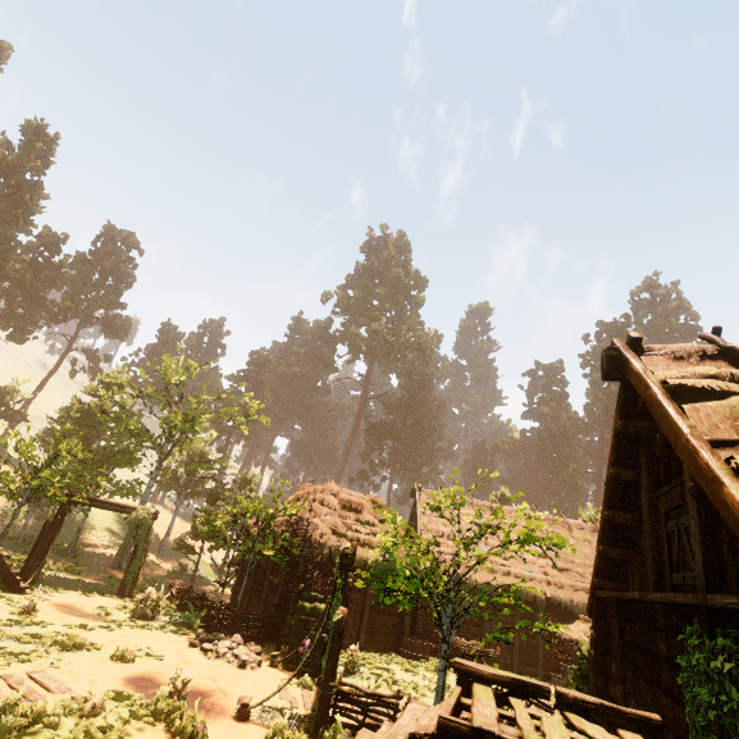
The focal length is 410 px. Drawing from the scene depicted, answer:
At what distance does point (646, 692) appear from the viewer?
6.15 m

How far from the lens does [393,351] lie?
57009 millimetres

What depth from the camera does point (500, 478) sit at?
63.5 meters

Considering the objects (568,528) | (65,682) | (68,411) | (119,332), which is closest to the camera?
(65,682)

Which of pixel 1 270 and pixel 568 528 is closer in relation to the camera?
pixel 568 528

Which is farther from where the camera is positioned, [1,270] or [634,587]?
[1,270]

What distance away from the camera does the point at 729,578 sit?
15.6 ft

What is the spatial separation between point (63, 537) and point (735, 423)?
40.8 meters

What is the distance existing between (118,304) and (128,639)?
155 ft

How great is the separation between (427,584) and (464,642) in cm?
1268

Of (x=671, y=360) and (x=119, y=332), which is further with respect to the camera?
(x=119, y=332)

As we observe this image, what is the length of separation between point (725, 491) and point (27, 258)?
57389mm

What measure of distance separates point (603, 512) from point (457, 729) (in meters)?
6.22

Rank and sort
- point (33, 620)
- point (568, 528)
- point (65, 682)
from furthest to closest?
point (568, 528) > point (33, 620) > point (65, 682)

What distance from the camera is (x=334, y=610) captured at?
9.44 metres

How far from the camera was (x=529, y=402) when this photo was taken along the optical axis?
6612cm

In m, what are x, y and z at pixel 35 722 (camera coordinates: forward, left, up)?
(6.20, 5.19, -5.49)

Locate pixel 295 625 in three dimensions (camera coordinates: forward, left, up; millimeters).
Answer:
(12789, 2359, -8082)

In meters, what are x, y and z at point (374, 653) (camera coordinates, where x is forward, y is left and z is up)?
(16.10, -0.18, -11.26)

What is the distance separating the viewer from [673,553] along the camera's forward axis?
656 centimetres

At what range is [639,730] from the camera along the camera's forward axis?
180 inches

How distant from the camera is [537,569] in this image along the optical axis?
2103 cm

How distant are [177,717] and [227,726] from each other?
105 centimetres
